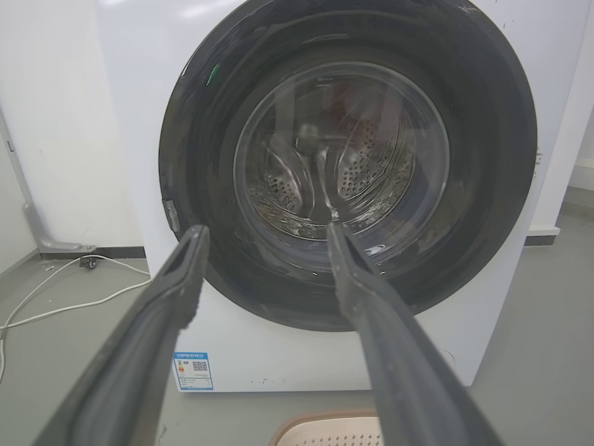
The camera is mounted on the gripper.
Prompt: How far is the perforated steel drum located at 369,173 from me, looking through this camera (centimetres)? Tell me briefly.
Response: I'd estimate 49.6 cm.

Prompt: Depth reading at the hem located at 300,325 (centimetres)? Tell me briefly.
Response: I don't see the hem anywhere in the frame.

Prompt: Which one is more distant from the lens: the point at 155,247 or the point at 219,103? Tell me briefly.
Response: The point at 155,247 is the more distant one.

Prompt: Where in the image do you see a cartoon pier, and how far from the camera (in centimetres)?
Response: I don't see a cartoon pier.

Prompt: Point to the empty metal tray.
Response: I can't find the empty metal tray in this picture.

